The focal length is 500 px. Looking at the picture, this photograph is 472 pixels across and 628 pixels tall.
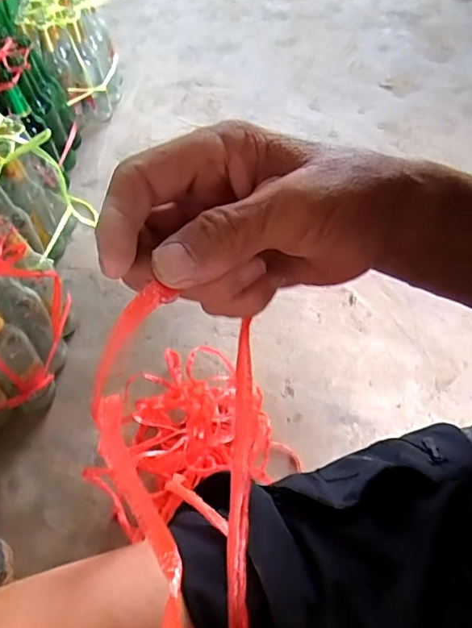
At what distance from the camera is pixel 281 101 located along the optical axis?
59.22 inches

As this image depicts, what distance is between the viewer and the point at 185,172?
0.22 m

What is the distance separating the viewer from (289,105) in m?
1.49

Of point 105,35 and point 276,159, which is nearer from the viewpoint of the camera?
point 276,159

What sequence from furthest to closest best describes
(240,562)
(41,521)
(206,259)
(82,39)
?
1. (82,39)
2. (41,521)
3. (240,562)
4. (206,259)

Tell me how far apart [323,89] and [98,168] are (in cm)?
66.6

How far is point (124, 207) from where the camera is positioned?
0.683 feet

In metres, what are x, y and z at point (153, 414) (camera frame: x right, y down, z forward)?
(-0.131, 0.159, 0.804)

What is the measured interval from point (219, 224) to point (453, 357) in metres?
0.79

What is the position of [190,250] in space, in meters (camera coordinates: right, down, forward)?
(-0.019, -0.026, 0.204)

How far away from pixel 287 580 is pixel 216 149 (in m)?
0.21

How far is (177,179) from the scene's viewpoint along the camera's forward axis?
0.22 metres

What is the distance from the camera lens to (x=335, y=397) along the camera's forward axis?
0.84m

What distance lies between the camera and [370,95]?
136.7 cm

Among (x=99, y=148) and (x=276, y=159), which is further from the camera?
(x=99, y=148)

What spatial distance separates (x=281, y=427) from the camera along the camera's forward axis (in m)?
0.83

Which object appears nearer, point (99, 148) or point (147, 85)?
point (99, 148)

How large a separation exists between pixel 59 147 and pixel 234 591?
1153 millimetres

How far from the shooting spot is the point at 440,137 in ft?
4.22

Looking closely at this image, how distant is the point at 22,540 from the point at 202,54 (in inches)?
55.22

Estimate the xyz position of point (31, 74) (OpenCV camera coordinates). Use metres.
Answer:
(-0.461, -0.541, 1.098)

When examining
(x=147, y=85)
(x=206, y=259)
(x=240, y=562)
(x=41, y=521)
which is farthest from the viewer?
(x=147, y=85)

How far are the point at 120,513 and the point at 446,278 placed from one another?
1.935ft
